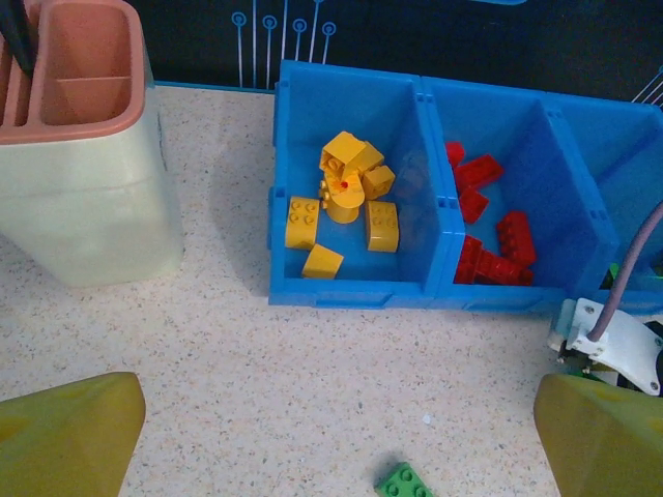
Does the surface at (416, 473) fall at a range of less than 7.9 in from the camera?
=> no
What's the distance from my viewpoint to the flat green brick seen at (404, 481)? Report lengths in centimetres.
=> 32.4 cm
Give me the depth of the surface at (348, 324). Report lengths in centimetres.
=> 40.5 cm
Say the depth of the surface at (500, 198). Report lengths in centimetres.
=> 51.5 cm
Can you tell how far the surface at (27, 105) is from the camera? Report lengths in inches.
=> 9.3 in
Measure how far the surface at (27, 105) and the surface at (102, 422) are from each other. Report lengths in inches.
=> 9.4 in
